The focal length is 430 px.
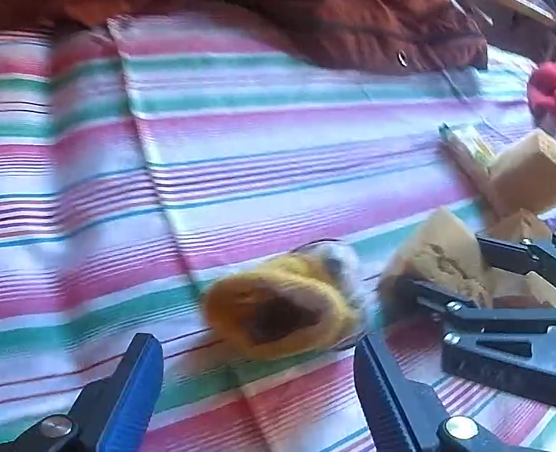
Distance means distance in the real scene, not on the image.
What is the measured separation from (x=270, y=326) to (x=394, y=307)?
10.0cm

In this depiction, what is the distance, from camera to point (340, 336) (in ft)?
0.597

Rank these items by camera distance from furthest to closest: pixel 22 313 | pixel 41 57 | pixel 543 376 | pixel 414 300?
pixel 41 57 → pixel 414 300 → pixel 22 313 → pixel 543 376

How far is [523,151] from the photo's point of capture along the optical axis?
300 mm

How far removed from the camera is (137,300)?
0.646 ft

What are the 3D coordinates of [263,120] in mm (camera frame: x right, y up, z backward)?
(-10, 74, -300)

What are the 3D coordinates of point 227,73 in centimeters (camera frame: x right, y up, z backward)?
(-3.8, 11.6, -31.5)

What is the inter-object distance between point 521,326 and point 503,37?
128.6cm

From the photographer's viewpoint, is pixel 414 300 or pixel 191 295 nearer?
pixel 191 295

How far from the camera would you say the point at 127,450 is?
79mm

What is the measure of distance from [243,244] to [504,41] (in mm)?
1304

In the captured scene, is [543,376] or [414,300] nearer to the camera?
[543,376]

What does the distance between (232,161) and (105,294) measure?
0.117 metres

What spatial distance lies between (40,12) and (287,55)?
0.682ft

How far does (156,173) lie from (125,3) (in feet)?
0.531

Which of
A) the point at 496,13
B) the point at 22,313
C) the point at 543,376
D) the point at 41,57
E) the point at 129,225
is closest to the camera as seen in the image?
the point at 543,376

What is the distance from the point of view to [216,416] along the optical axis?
18.0 centimetres

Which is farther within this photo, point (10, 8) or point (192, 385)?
point (10, 8)

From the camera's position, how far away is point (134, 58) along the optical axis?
28.9 centimetres

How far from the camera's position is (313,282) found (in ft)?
0.560

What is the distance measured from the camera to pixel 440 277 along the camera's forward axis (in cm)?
23.5

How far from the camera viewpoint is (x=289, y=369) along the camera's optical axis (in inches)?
8.03

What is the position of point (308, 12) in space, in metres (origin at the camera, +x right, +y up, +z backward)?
(0.028, 0.189, -0.351)
